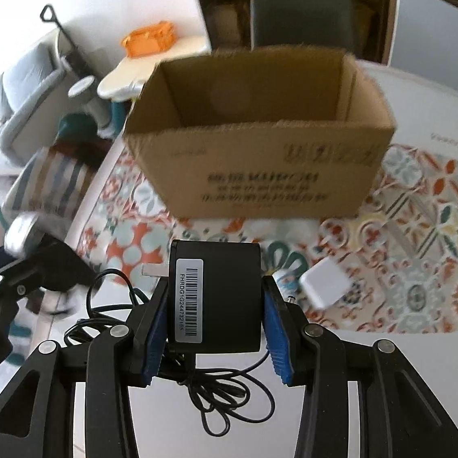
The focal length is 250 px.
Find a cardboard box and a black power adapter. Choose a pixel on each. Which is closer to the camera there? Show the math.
Cardboard box: pixel (272, 132), depth: about 17.2 cm
Black power adapter: pixel (215, 280), depth: about 10.5 cm
Depths: 10.5 < 17.2
Closer: black power adapter
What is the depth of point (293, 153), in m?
0.189
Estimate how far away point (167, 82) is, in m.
0.286
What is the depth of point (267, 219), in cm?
30.5
